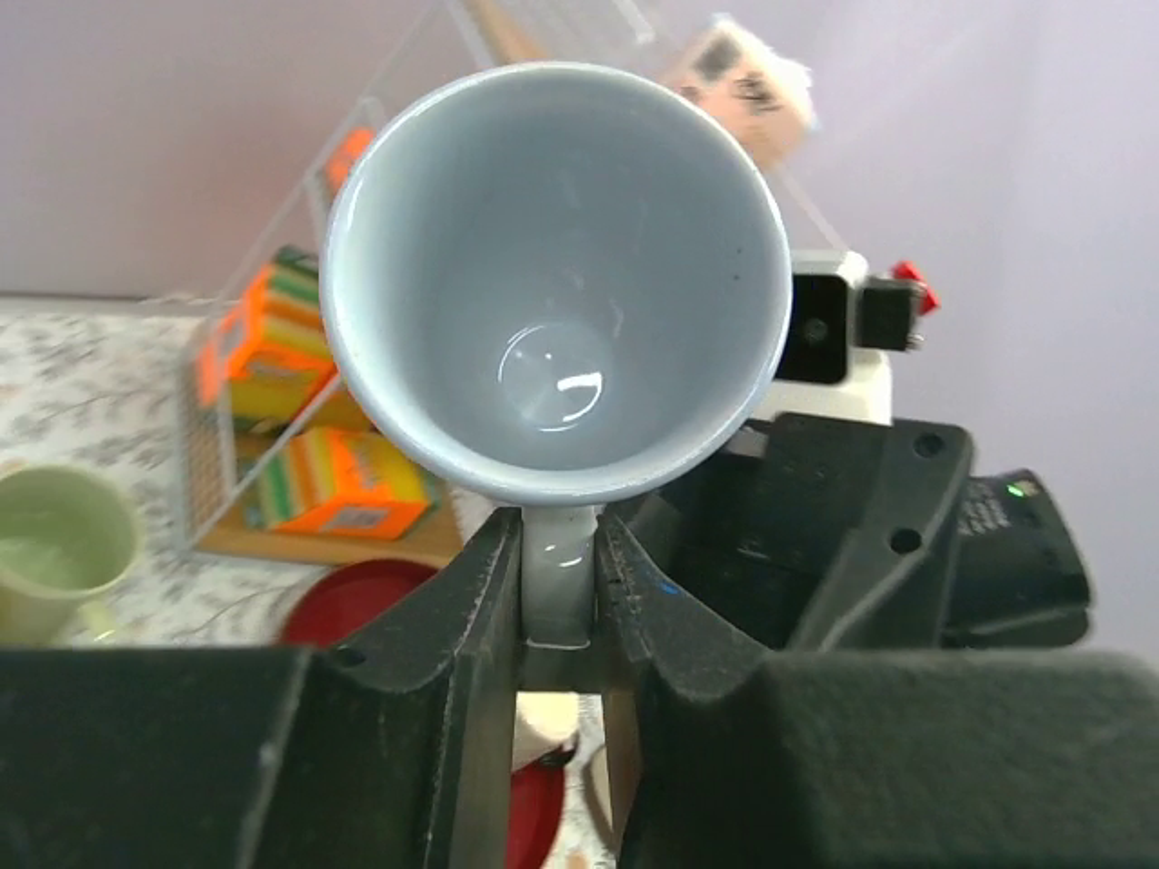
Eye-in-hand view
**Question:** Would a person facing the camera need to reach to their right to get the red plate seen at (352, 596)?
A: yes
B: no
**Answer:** A

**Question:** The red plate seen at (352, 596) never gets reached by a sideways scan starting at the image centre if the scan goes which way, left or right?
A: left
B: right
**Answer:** B

